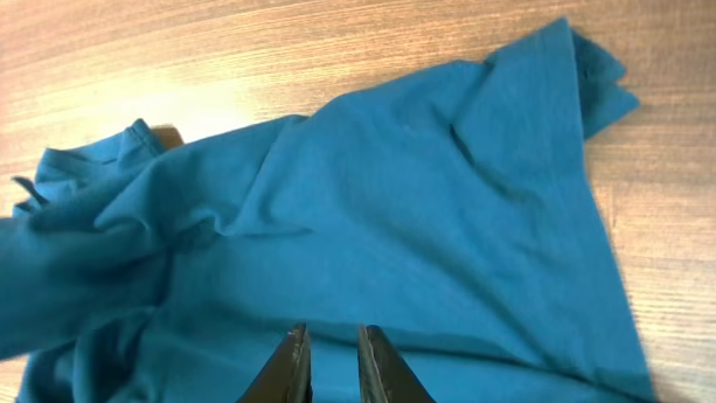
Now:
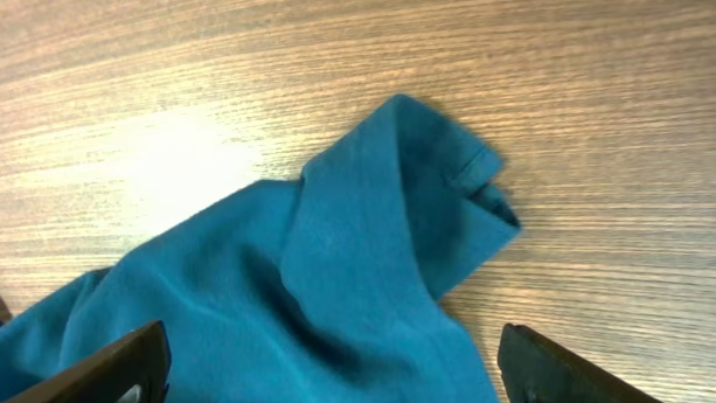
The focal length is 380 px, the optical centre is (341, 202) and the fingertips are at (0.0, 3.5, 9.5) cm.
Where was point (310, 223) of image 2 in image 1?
[500, 85]
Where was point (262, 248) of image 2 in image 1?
[440, 108]
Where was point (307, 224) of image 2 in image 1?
[498, 85]
